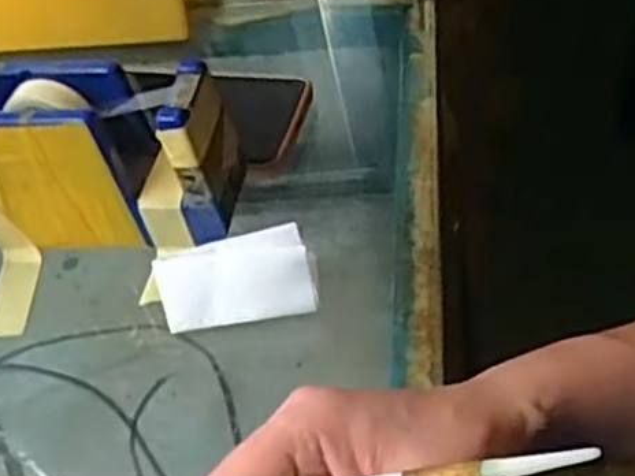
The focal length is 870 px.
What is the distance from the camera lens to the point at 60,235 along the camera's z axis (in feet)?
1.488

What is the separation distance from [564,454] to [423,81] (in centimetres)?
30.7

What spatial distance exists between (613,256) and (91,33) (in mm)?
1247

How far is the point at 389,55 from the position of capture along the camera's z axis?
2.056ft

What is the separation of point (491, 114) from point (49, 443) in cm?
128.5

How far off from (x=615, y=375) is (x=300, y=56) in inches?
15.02

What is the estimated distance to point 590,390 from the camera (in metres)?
0.311

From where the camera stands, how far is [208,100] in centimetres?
41.0

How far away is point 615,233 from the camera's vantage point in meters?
1.596

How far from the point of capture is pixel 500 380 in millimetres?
314

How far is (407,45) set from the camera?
53.8cm

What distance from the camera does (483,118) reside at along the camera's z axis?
172.2cm

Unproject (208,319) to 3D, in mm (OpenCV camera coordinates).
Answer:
(-47, 37, 405)

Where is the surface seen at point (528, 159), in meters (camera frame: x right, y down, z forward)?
(0.426, -0.158, 1.705)

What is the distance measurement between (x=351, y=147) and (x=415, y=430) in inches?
17.55

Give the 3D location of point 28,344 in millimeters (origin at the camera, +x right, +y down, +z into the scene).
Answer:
(-198, 76, 645)

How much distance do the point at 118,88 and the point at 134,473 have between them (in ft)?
0.880

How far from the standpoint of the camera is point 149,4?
22.69 inches
